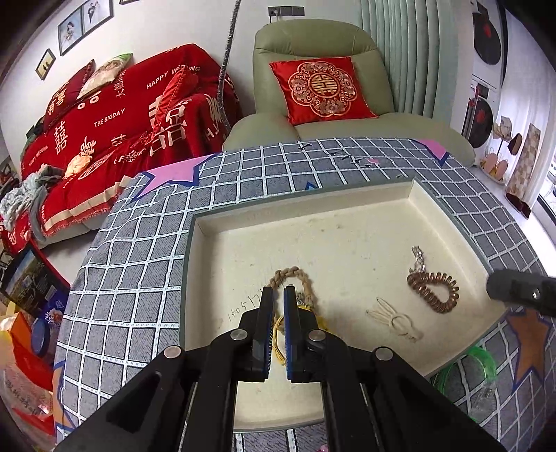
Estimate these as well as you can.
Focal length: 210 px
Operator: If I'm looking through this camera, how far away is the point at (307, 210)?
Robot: 24.6 cm
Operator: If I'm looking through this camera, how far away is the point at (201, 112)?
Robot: 64.8 cm
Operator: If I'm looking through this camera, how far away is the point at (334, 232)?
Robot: 22.9 cm
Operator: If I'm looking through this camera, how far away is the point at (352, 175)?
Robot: 30.7 cm
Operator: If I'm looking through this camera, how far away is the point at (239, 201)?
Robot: 28.7 cm
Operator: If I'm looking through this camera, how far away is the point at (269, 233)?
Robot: 23.7 cm
